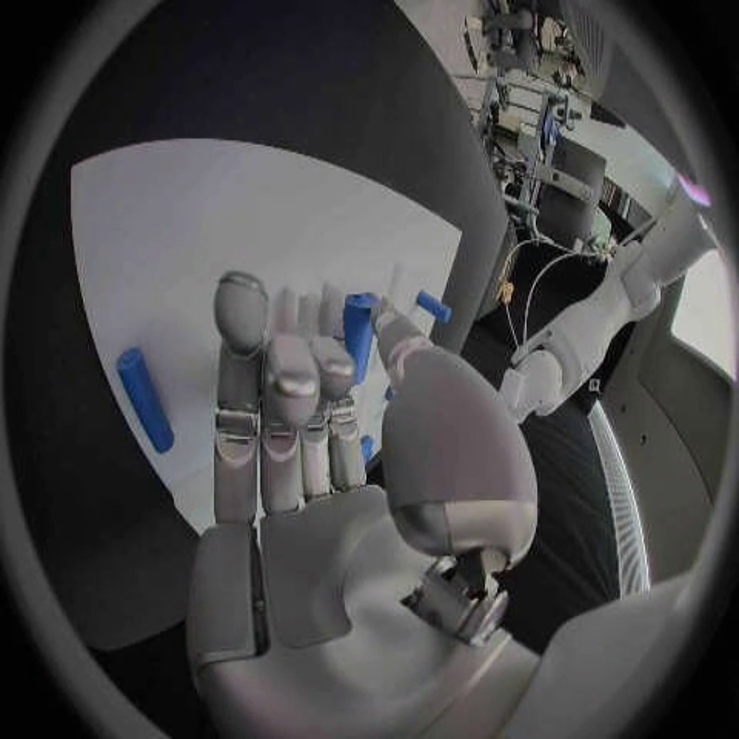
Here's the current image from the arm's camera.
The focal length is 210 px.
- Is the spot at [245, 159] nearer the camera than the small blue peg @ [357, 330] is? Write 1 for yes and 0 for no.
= 1
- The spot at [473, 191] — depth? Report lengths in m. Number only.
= 0.248
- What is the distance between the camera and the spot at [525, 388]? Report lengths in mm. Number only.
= 286
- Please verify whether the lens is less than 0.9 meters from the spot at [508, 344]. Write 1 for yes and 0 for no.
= 0
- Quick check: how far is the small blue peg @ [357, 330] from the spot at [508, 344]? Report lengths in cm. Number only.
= 293.6
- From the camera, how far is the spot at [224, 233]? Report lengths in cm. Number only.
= 8.2
